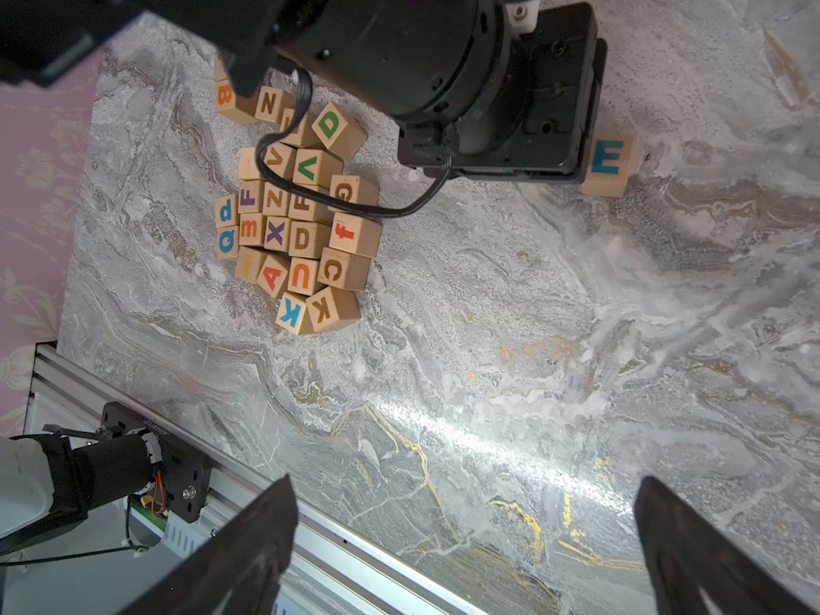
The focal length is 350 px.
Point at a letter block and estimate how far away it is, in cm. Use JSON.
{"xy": [342, 135], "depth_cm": 30.4}
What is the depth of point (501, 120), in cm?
15.5
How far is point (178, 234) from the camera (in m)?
0.42
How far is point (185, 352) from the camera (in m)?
0.41
